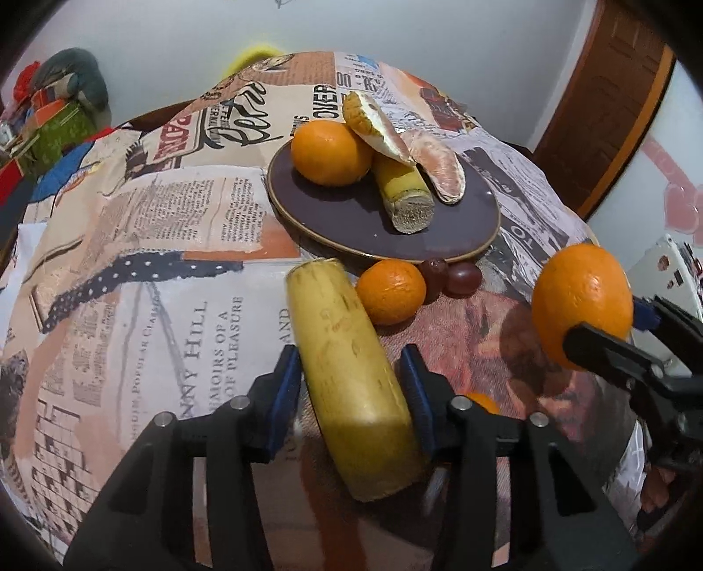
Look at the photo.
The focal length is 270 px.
Prompt: Distance of the surface at (186, 245) relative to the surface at (278, 229) (cm)?
Response: 6.3 cm

Prompt: How much farther away does the surface at (393, 237) sit than the surface at (186, 245) (cm)?
Response: 3.5 cm

Prompt: Along the camera's optical axis, how much farther is the surface at (153, 138) than the surface at (205, 327) (cm)?
Response: 9.9 cm

Prompt: Estimate the camera's range to the surface at (289, 177). (Unit: cm)
Response: 19.8 cm

Prompt: camera to the surface at (364, 143) distance pls
(Unit: cm)
Response: 17.8 cm

Prompt: In this picture, how far from the camera is the surface at (278, 229) (cm)?
Response: 17.2 cm

Prompt: What's the as-the-crow-flies distance from the surface at (205, 327) to the surface at (364, 143) (cm)?
Response: 16.0 cm

Prompt: Can you measure the surface at (289, 177) to the surface at (153, 138) (cm)?
Response: 21.0 cm

